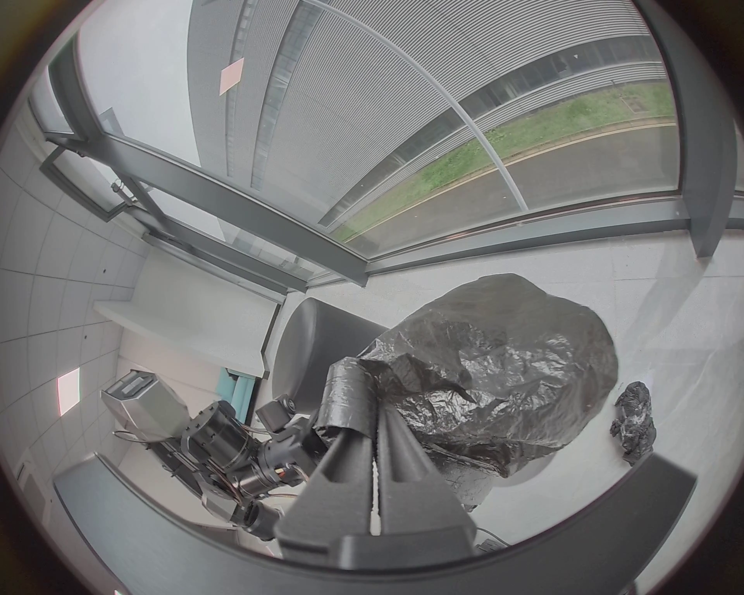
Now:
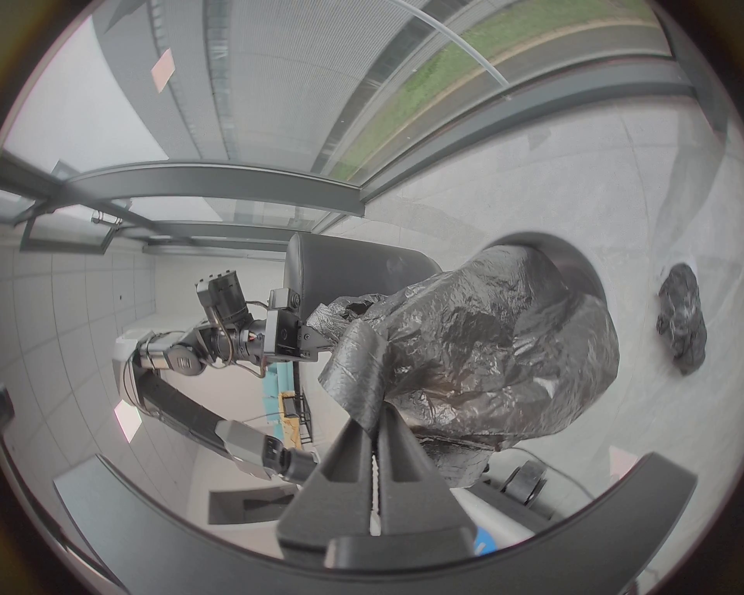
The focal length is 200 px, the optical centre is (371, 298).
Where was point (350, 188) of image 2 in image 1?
[358, 257]
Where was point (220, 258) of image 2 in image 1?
[210, 275]
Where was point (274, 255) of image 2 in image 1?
[263, 290]
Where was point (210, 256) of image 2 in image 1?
[202, 269]
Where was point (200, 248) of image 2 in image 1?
[196, 258]
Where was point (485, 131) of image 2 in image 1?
[493, 247]
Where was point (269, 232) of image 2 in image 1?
[268, 268]
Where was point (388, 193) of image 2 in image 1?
[394, 273]
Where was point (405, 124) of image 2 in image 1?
[427, 222]
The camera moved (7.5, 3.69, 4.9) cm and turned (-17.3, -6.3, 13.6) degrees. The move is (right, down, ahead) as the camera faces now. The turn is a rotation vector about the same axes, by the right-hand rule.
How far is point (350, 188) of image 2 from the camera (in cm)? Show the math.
In image 1: (358, 257)
Lens distortion: too large to triangulate
Depth by eye ≈ 104.2 cm
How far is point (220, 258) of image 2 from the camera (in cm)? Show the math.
In image 1: (210, 275)
Lens distortion: too large to triangulate
Depth by eye ≈ 301.7 cm
